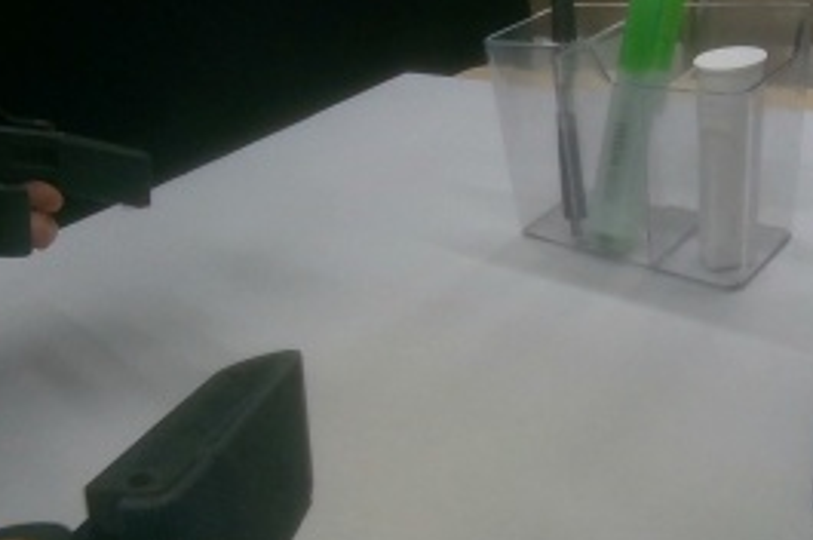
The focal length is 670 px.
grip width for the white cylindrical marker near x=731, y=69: 2.1 centimetres
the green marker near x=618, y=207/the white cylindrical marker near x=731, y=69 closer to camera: the white cylindrical marker
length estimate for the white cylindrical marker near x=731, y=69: 8.7 centimetres
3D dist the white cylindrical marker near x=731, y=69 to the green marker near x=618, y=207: 7.7 centimetres
